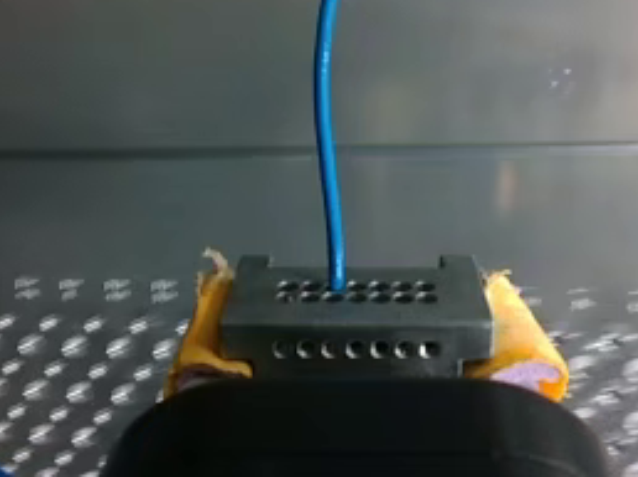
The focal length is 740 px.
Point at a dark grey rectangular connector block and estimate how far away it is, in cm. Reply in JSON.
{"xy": [404, 325], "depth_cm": 11.5}
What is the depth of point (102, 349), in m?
0.305
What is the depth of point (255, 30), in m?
0.272
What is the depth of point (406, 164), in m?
0.269
